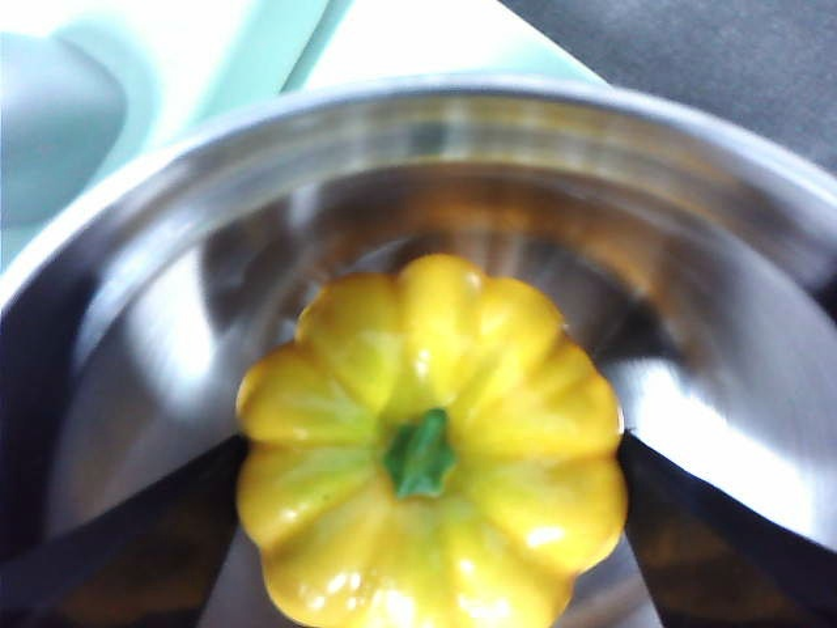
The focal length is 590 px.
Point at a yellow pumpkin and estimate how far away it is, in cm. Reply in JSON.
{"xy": [432, 433], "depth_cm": 10.2}
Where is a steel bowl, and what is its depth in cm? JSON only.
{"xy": [432, 124], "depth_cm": 12.0}
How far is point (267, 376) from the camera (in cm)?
10.9
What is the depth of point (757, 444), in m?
0.148
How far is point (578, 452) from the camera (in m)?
0.103
